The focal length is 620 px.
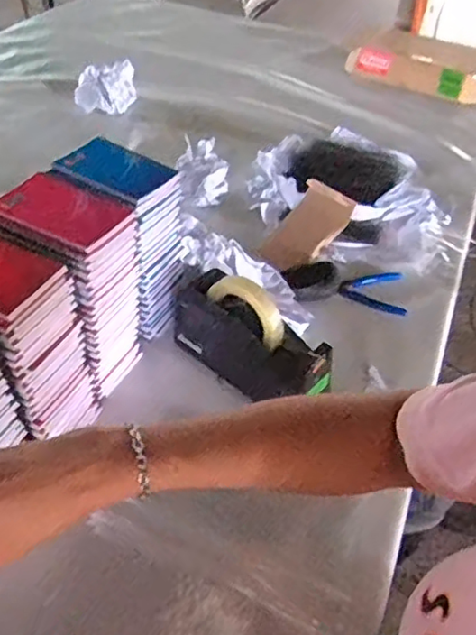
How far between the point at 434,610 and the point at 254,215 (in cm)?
74.1

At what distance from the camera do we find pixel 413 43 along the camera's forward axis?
1.401 meters

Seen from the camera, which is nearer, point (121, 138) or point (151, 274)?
point (151, 274)

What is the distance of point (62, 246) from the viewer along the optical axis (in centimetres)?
60.5

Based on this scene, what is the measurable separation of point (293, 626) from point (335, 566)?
2.58 inches

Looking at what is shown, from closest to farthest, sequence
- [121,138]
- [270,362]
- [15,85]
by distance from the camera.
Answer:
[270,362] → [121,138] → [15,85]

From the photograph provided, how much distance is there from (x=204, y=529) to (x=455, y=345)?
77.2cm

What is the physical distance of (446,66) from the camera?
52.61 inches

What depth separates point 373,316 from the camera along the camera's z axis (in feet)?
2.777

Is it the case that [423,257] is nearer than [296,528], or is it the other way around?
[296,528]

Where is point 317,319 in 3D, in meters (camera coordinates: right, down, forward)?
(0.104, 0.002, 0.806)

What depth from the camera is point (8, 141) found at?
110.9 centimetres

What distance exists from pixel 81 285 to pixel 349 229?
520 millimetres

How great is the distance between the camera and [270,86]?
1374 millimetres

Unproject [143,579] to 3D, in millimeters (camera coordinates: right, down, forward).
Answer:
(-91, 253, 610)

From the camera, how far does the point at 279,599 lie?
0.595 m

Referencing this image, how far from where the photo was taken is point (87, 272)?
614 mm

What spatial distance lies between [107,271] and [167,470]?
32.0 centimetres

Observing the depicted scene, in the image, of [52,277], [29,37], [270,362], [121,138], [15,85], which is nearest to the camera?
[52,277]

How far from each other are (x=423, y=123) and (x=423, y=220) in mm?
406

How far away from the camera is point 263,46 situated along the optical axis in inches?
59.86

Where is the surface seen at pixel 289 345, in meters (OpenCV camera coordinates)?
(0.060, 0.032, 0.716)

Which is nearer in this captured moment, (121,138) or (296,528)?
(296,528)
